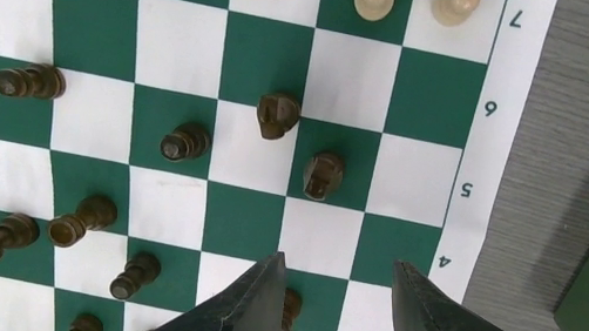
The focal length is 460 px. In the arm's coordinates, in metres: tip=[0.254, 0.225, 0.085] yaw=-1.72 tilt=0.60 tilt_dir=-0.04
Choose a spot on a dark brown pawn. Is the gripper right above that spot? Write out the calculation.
Dark brown pawn: pixel (35, 81)
Going straight down, the gripper lands at: (348, 214)
Error right in the picture ≈ -0.128 m
Error up in the picture ≈ 0.059 m
Picture right, in the arm's axes = (cos(yaw), sin(yaw)) = (cos(-1.72), sin(-1.72)) = (-0.149, -0.989)
Picture up, in the arm's axes = (-sin(yaw), cos(yaw)) = (0.989, -0.149)
Move = error right · picture right + error up · picture up = -0.128 · (-0.149, -0.989) + 0.059 · (0.989, -0.149) = (0.077, 0.118) m
New position = tip + move = (0.254, 0.225) + (0.077, 0.118) = (0.331, 0.343) m
Distance to move = √(0.077² + 0.118²) = 0.141 m
Lined up (within 0.02 m)? 0.141 ≥ 0.02, so no
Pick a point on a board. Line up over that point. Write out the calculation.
Board: pixel (158, 47)
Going straight down, the gripper lands at: (348, 214)
Error right in the picture ≈ -0.082 m
Error up in the picture ≈ 0.073 m
Picture right, in the arm's axes = (cos(yaw), sin(yaw)) = (cos(-1.72), sin(-1.72)) = (-0.149, -0.989)
Picture up, in the arm's axes = (-sin(yaw), cos(yaw)) = (0.989, -0.149)
Move = error right · picture right + error up · picture up = -0.082 · (-0.149, -0.989) + 0.073 · (0.989, -0.149) = (0.084, 0.070) m
New position = tip + move = (0.254, 0.225) + (0.084, 0.070) = (0.338, 0.295) m
Distance to move = √(0.084² + 0.070²) = 0.109 m
Already lined up (within 0.02 m)? 0.109 ≥ 0.02, so no
